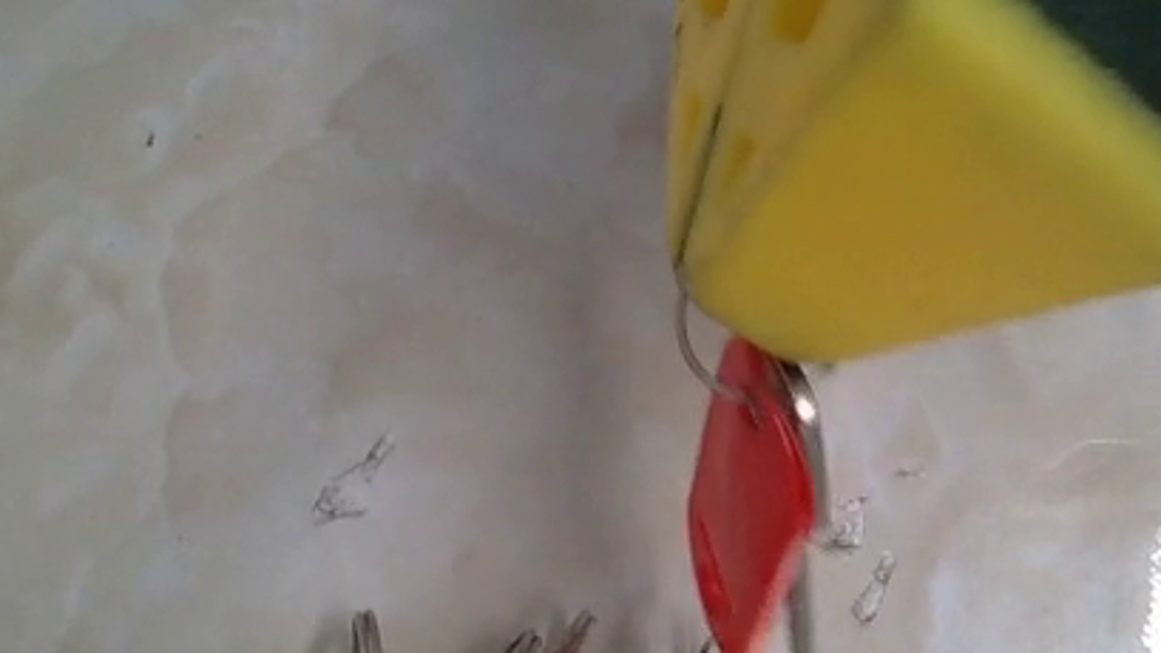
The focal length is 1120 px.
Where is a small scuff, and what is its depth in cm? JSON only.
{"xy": [344, 498], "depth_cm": 16.4}
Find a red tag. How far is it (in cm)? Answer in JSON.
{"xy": [750, 492], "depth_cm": 11.2}
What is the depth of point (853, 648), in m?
0.156
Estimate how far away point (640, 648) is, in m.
0.156
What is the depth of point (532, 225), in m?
0.182
